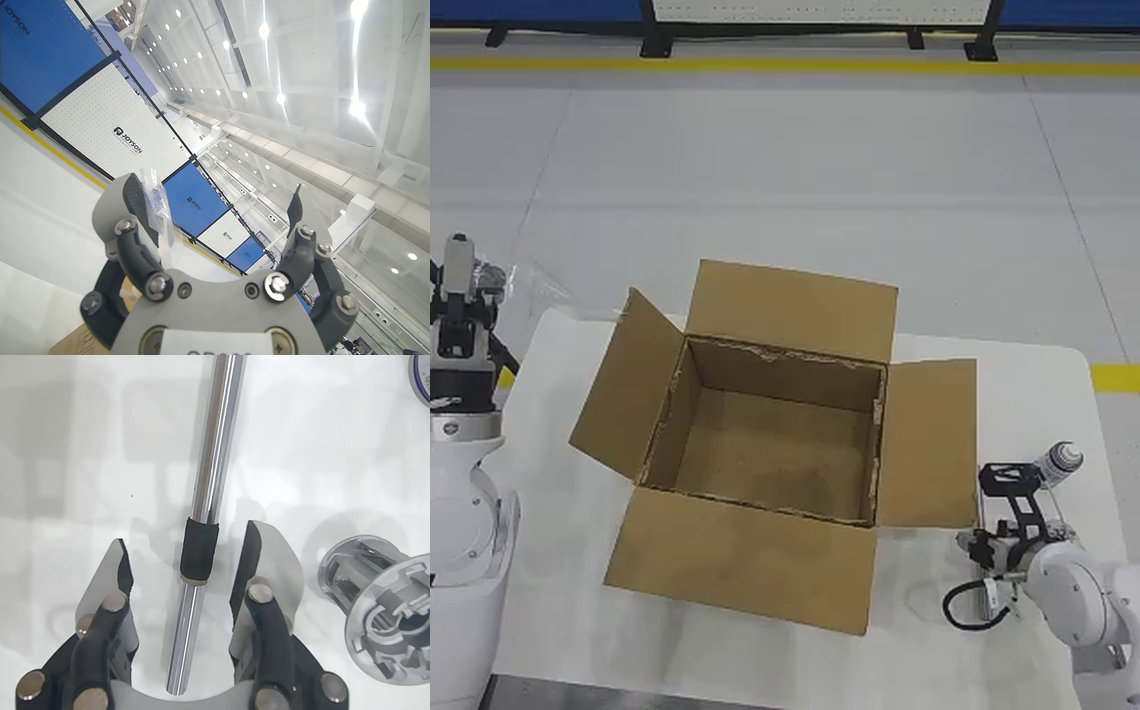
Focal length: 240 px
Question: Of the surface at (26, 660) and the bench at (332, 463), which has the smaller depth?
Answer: The bench at (332, 463).

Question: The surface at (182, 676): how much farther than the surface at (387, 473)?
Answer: By about 3 centimeters.

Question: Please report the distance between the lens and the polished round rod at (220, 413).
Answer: I'd say 12 centimeters.

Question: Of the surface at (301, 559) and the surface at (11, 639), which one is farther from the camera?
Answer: The surface at (11, 639), I'd say.

